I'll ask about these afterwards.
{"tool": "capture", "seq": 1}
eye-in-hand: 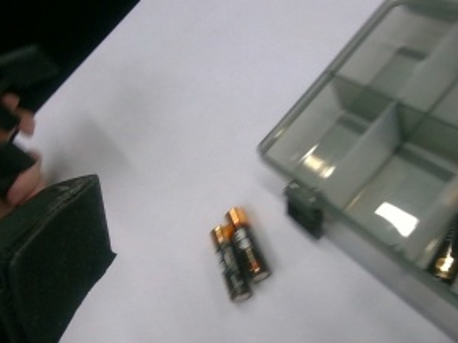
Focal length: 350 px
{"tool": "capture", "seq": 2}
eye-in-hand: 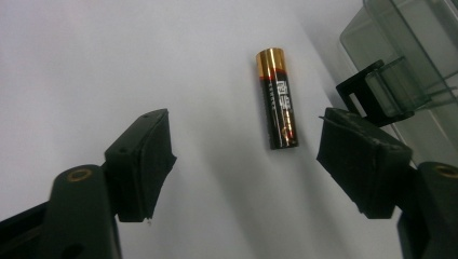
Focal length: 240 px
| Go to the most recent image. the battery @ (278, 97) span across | 12 millimeters |
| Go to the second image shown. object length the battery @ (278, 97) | 50 millimeters |
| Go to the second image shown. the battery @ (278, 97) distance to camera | 112 millimeters |
